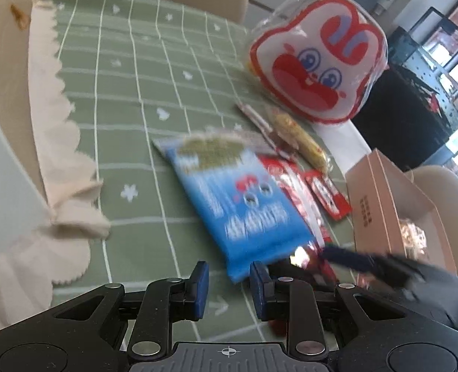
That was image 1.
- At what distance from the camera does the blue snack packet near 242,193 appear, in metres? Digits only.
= 0.230
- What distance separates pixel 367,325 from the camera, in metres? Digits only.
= 0.062
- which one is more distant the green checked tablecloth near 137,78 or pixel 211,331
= green checked tablecloth near 137,78
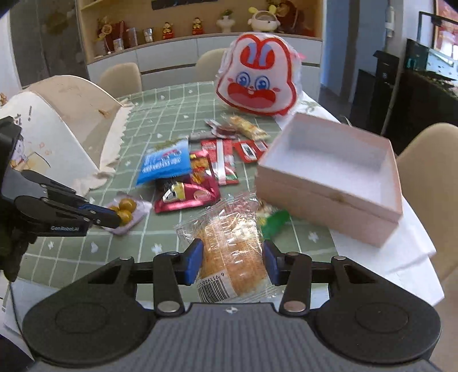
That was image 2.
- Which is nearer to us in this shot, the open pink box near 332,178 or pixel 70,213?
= pixel 70,213
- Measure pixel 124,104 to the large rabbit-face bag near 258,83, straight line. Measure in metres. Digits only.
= 0.481
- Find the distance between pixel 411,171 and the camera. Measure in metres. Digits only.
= 0.497
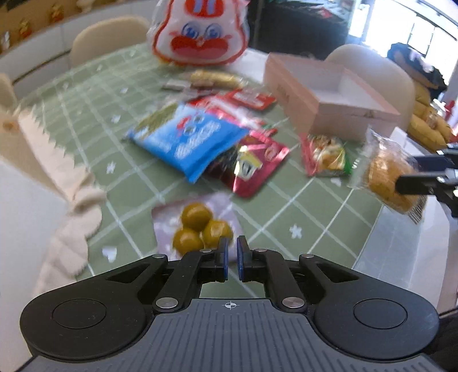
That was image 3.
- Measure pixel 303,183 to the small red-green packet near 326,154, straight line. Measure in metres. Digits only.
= 0.054
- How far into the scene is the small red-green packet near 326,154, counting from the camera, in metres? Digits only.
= 0.250
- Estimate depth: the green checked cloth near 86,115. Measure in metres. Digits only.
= 0.298
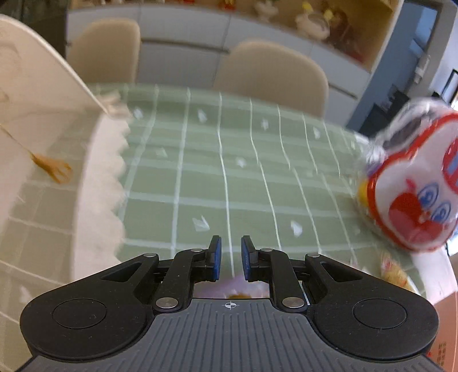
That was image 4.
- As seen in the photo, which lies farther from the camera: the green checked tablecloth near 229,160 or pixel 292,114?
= pixel 292,114
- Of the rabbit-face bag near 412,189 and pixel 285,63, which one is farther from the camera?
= pixel 285,63
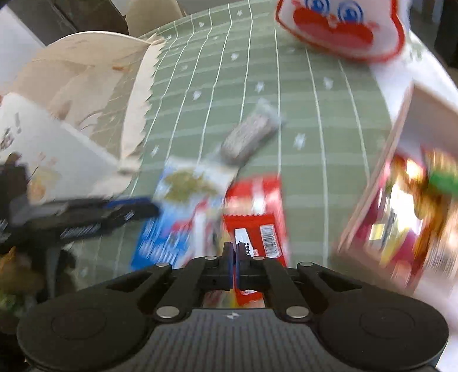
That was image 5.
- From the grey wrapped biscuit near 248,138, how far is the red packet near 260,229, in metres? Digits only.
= 0.112
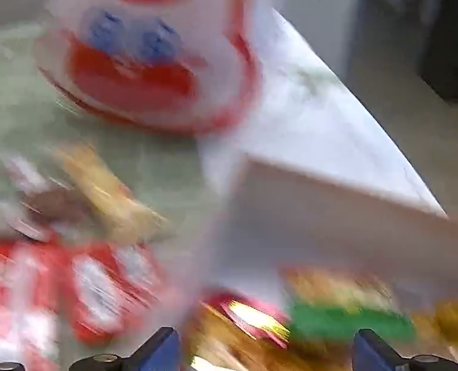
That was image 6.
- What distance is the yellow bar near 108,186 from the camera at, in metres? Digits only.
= 0.309
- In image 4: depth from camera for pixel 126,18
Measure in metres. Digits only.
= 0.676
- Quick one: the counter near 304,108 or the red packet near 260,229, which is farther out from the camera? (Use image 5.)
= counter
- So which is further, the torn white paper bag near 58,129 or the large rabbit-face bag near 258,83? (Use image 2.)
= large rabbit-face bag
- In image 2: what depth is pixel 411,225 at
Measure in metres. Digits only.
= 0.244
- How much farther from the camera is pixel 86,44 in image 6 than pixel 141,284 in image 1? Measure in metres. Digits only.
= 0.176
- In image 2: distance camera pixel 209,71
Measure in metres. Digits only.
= 0.954
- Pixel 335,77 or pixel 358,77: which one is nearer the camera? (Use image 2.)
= pixel 358,77
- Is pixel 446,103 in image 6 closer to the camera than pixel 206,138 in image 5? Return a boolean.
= false
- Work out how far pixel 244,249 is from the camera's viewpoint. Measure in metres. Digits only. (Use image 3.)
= 0.114
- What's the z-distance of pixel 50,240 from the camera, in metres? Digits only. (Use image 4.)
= 0.117
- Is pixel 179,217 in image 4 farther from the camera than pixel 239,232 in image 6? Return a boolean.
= false
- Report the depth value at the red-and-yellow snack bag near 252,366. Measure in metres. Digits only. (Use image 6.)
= 0.213
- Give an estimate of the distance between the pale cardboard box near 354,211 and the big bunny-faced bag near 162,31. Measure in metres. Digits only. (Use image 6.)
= 0.195
